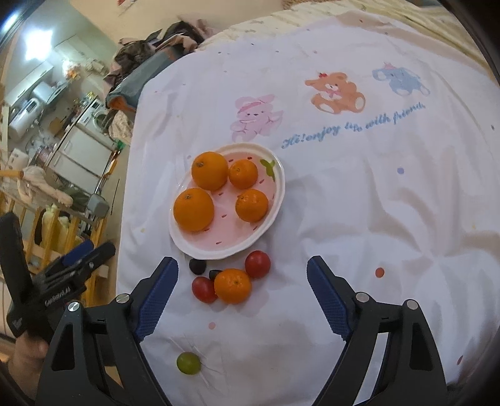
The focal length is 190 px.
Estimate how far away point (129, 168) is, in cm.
45.7
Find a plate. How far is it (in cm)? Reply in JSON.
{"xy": [228, 236], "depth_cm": 26.9}
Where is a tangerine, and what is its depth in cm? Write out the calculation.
Pixel: (193, 206)
Edge pixels: (183, 191), (204, 228)
Size in pixels = sqrt((204 - 183)^2 + (228 - 191)^2) = 43 px
True size: about 6.2 cm
Depth = focal length * true size / size in pixels = 190 * 6.2 / 43 = 27.4 cm
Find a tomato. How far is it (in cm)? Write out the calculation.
Pixel: (257, 262)
Edge pixels: (257, 250), (257, 278)
Size in pixels = 278 - 250 = 28 px
True size: about 3.3 cm
Depth = focal length * true size / size in pixels = 190 * 3.3 / 28 = 22.4 cm
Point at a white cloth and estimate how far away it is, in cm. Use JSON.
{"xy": [405, 198], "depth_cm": 16.7}
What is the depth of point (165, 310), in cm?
24.6
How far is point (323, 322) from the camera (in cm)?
15.3
